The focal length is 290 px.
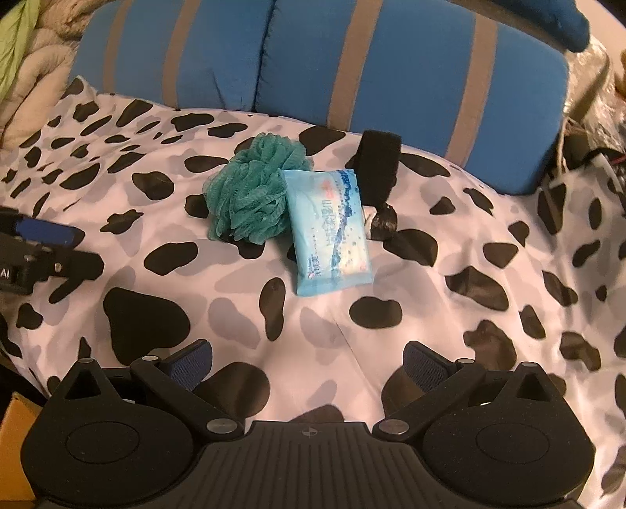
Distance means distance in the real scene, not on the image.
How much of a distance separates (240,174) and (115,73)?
2.024 ft

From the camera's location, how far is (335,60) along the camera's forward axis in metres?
0.420

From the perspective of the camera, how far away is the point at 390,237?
33.8 centimetres

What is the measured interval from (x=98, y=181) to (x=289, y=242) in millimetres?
335

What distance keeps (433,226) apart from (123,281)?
1.242 ft

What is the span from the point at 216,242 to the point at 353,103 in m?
0.350

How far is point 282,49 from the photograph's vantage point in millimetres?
436

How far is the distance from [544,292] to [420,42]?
44.0cm

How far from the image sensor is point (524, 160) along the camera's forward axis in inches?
15.68

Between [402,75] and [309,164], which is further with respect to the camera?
[402,75]

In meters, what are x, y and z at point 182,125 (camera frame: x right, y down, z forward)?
(-0.260, -0.299, 0.508)

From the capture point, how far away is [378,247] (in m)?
0.334

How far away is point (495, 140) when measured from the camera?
0.401 m

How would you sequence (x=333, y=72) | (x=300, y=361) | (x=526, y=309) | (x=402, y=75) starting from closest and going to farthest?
(x=300, y=361) < (x=526, y=309) < (x=402, y=75) < (x=333, y=72)

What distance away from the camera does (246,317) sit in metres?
0.261

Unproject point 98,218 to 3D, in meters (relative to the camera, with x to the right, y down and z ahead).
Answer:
(-0.290, -0.074, 0.321)

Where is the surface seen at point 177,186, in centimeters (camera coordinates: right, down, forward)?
(-19.2, -12.4, 38.3)

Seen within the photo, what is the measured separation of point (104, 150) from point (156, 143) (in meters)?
0.144

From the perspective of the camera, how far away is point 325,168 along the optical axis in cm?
44.5

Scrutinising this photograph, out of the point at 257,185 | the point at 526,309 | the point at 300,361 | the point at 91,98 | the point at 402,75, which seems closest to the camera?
the point at 300,361

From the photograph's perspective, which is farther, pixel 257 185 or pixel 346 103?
pixel 346 103

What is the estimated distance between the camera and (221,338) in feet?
0.805
